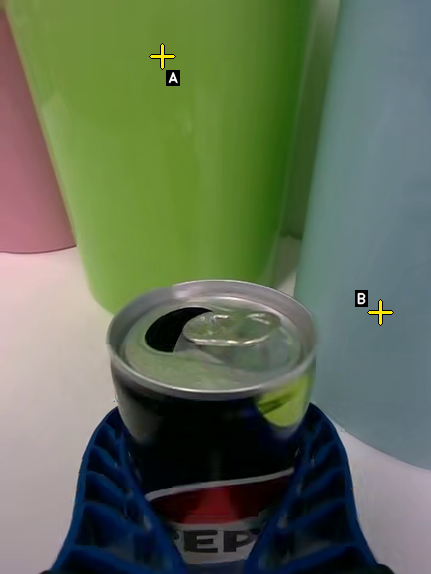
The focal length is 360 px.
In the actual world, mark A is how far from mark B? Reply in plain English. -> The distance separating mark A and mark B is roughly 128 mm.
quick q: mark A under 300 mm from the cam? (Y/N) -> Y
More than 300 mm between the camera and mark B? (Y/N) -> N
